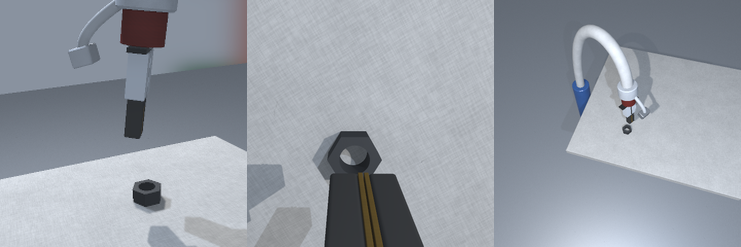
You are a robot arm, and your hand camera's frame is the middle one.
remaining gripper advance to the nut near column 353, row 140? 8.0 centimeters
